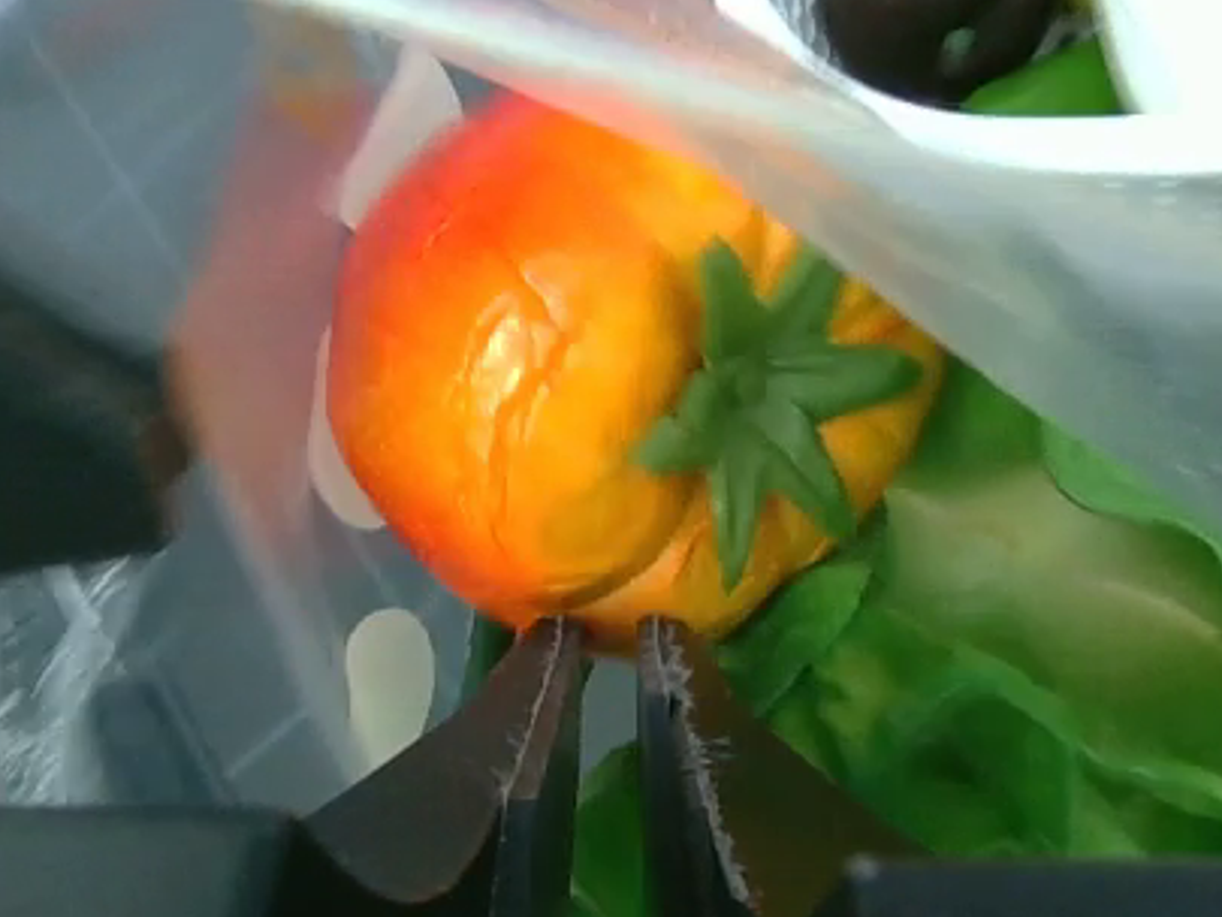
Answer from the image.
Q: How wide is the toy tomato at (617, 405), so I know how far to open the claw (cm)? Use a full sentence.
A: A gripper closing on the toy tomato at (617, 405) needs an opening of about 7.0 cm.
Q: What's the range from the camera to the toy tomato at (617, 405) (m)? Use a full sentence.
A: The distance from the camera to the toy tomato at (617, 405) is 0.133 m.
